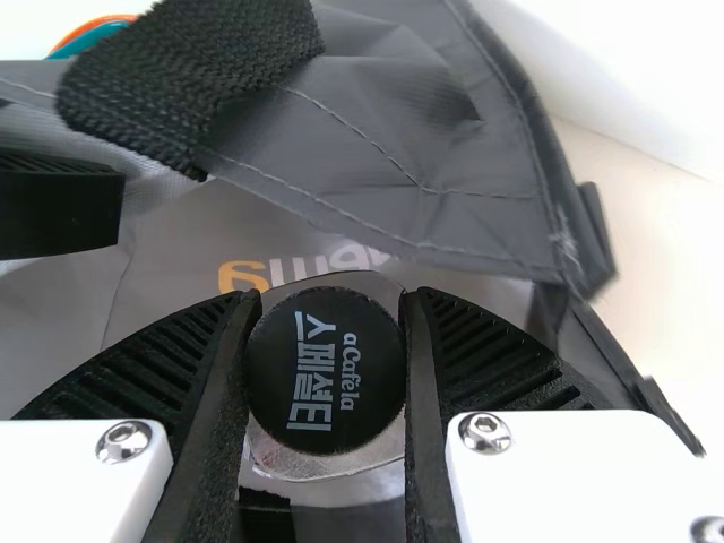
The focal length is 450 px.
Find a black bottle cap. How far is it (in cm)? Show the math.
Location: (325, 356)
Edges: (325, 287), (325, 454)
Size in the image = 454 − 287 = 167 px
Real size ≈ 3.7 cm
Depth = focal length × real size / size in the image = 450 × 3.7 / 167 = 10.0 cm
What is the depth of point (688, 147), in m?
0.308
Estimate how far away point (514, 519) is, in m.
0.053
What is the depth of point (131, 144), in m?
0.081
